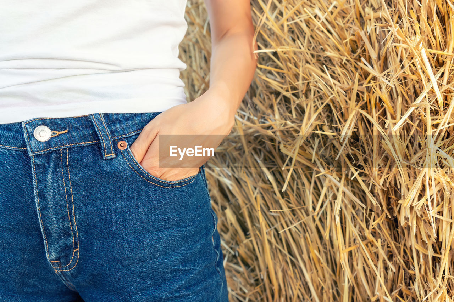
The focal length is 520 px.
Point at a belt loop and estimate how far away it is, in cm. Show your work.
Location: (103, 135)
Edge pixels: (95, 113), (110, 158)
Apparent size = sqrt((110 - 95)^2 + (158 - 113)^2) = 47 px
Real size ≈ 5.2 cm
Depth = focal length * real size / apparent size = 520 * 5.2 / 47 = 57.5 cm
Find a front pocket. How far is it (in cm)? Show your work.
Location: (145, 172)
Edge pixels: (115, 143), (183, 185)
Apparent size = sqrt((183 - 115)^2 + (185 - 143)^2) = 80 px
Real size ≈ 9.0 cm
Depth = focal length * real size / apparent size = 520 * 9.0 / 80 = 58.5 cm
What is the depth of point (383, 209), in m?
0.757
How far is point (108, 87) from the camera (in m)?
0.594
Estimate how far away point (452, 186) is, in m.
0.664
